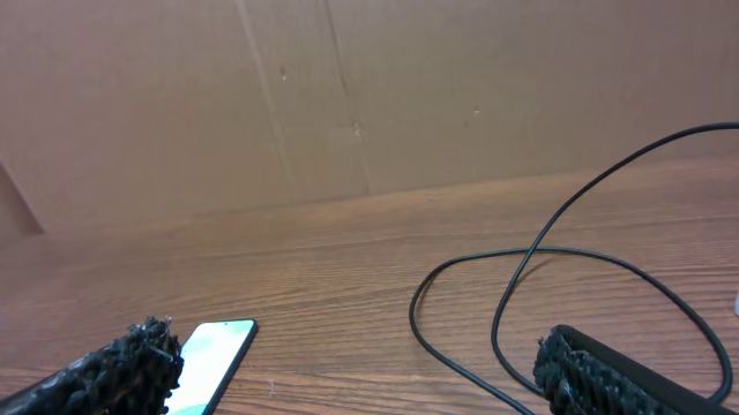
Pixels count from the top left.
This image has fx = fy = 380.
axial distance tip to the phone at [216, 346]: 213 mm
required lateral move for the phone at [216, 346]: left
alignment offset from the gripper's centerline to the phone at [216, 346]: left 154 mm / down 217 mm
